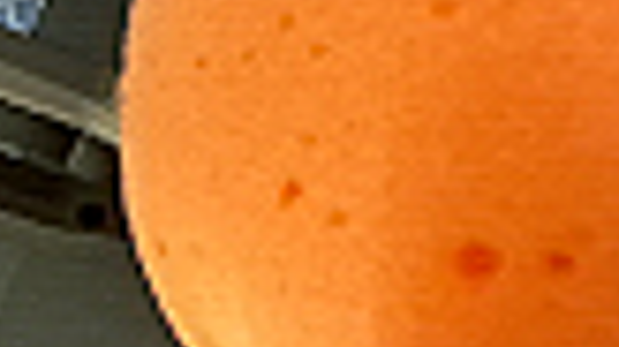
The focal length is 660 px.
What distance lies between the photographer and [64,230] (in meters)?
0.207

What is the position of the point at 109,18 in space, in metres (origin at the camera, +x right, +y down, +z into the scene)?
(-0.130, -0.101, 0.423)

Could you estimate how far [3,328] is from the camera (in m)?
0.233

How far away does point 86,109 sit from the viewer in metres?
0.231

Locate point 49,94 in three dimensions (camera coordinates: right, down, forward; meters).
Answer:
(-0.092, -0.028, 0.229)

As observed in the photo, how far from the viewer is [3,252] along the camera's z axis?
0.216 m

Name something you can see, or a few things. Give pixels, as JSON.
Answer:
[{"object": "orange sponge", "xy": [517, 162]}]

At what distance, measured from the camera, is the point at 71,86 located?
0.761 feet

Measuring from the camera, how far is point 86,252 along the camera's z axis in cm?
21.4

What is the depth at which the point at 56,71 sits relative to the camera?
0.233m

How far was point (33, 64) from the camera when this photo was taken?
23.1cm
